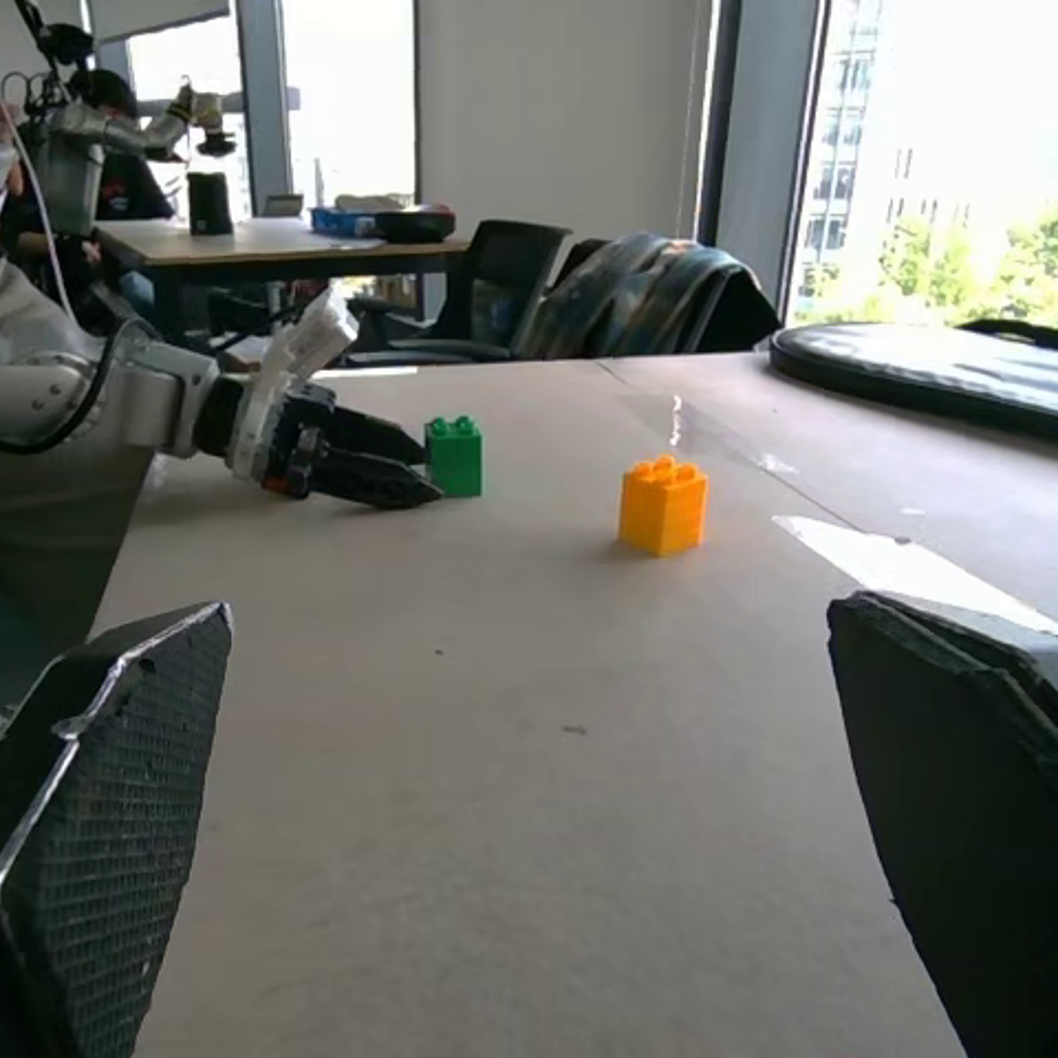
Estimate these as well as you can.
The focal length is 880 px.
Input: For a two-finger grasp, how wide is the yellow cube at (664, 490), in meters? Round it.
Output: 0.04 m
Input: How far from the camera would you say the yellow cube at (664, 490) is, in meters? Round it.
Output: 0.42 m
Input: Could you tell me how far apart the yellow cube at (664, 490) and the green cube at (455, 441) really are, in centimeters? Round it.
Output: 12 cm
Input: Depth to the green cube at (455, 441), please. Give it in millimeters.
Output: 484 mm
